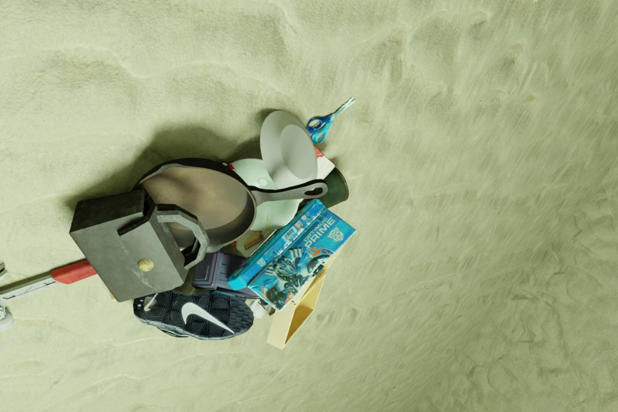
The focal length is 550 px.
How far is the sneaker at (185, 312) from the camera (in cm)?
117.5
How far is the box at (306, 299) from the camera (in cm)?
136.1
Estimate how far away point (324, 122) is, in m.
1.134
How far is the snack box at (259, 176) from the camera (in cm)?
116.1
